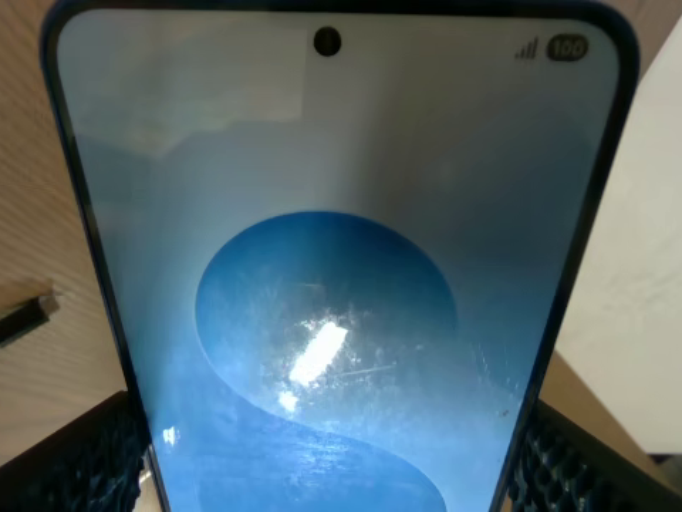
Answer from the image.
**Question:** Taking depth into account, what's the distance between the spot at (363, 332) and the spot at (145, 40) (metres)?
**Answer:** I'd say 0.057 m.

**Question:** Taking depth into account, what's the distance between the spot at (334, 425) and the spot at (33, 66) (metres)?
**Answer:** I'd say 0.135 m.

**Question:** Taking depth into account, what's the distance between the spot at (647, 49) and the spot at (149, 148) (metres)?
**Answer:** I'd say 0.428 m.

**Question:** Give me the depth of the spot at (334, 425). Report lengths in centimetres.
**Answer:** 9.3 cm or so.

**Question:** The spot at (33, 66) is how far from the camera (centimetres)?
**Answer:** Somewhere near 13.5 cm.

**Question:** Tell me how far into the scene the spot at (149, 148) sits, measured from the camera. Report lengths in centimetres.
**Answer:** About 7.0 cm from the camera.

